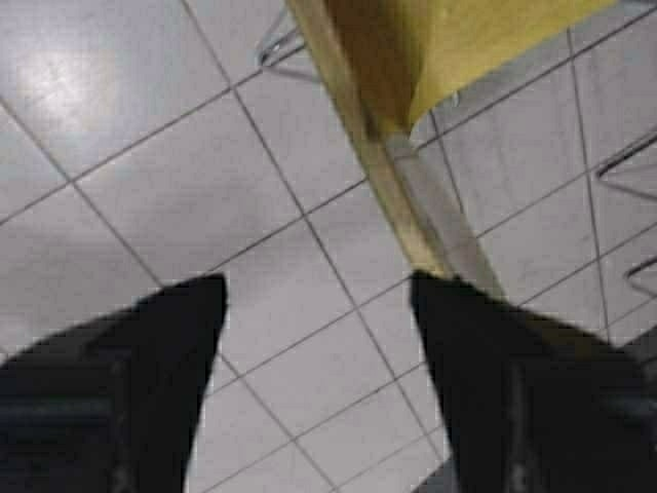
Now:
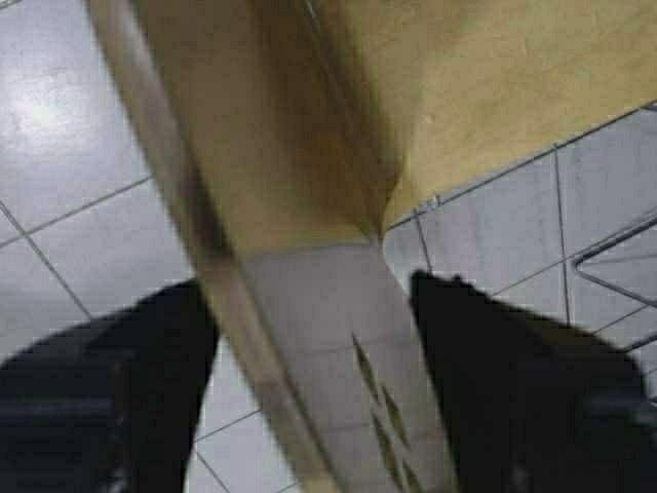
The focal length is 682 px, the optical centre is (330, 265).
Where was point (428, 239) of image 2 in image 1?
[453, 159]
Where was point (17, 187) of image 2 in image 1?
[61, 135]
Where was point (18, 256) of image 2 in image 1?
[67, 204]
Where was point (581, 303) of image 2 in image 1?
[606, 212]
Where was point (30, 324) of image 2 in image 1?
[84, 268]
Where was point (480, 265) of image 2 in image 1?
[506, 181]
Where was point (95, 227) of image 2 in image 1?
[136, 169]
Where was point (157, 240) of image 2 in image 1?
[194, 178]
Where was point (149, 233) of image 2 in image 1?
[186, 172]
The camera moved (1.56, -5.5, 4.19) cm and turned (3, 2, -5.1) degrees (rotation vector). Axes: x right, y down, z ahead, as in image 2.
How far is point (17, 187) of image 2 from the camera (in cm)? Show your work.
In image 1: (61, 135)
Lens distortion: small
Without the rotation = (61, 135) rotated by (-3, -2, 5.1) degrees = (47, 146)
Shift in y = 146 - 187 = -41 px
Pixels from centre = 146 - 265 = -119 px
Depth = (focal length * move down - pixels from centre * move ahead) / shift = (682 * (-5.5) - (-119) * 4.19) / (-41) = (-3751 - (-498.61)) / (-41) = -3252.39 / (-41) = 79.3 cm
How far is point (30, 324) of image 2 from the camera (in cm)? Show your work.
In image 1: (84, 268)
Lens distortion: small
Without the rotation = (84, 268) rotated by (-3, -2, 5.1) degrees = (56, 281)
Shift in y = 281 - 324 = -43 px
Pixels from centre = 281 - 265 = 16 px
Depth = (focal length * move down - pixels from centre * move ahead) / shift = (682 * (-5.5) - 16 * 4.19) / (-43) = (-3751 - 67.04) / (-43) = -3818.04 / (-43) = 88.8 cm
